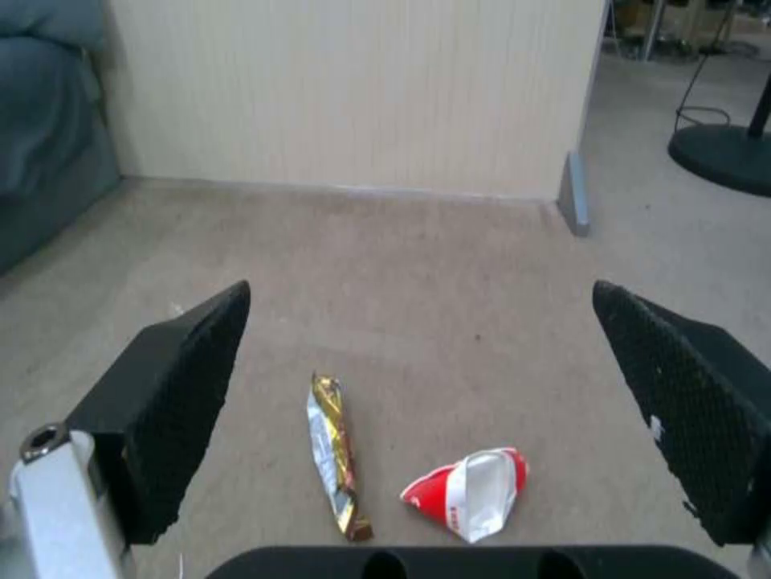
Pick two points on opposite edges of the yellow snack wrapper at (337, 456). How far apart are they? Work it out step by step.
True span ≈ 5.1 cm
Opposite edges: (314, 462), (352, 454)
Span in pixels = √((352 - 314)² + (462 - 454)²) = 39 px
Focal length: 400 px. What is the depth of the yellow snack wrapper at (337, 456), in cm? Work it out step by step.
Depth = focal length · true span / span in pixels = 400 · 5.1 / 39 = 52.3 cm
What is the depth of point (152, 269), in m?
0.82
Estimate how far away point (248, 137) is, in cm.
106.5
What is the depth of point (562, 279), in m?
0.82
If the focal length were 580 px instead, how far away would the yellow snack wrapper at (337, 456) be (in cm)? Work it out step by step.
Depth = focal length · true span / span in pixels = 580 · 5.1 / 39 = 75.8 cm
